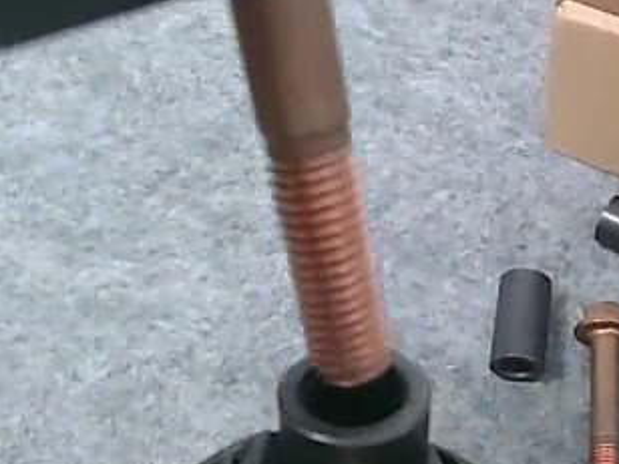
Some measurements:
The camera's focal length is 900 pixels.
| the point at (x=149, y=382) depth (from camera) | 12.5 in. |
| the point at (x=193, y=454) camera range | 11.7 in. |
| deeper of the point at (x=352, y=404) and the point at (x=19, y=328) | The point at (x=19, y=328). |
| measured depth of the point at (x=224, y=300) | 13.1 in. |
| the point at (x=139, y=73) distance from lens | 16.1 in. |
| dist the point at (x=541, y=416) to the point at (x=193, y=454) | 4.5 in. |
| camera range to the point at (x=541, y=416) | 11.1 in. |
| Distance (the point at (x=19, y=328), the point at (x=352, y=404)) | 9.7 in. |
